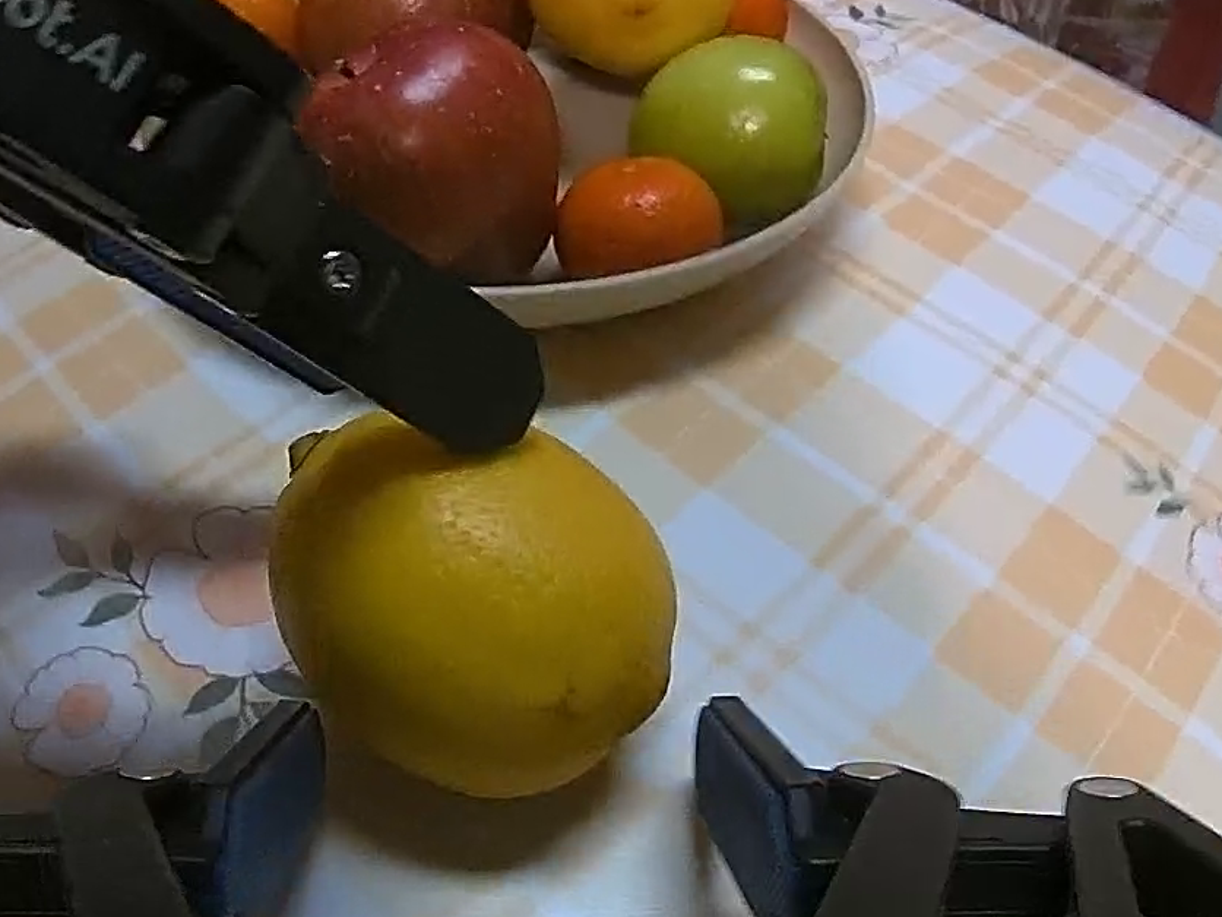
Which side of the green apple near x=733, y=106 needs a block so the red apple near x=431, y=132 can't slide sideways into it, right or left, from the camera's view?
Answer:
left
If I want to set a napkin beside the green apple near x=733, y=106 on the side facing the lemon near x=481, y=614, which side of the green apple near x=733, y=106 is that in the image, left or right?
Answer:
left
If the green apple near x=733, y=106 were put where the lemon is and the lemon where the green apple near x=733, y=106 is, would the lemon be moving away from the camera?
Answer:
yes
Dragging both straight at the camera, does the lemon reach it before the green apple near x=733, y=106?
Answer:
yes
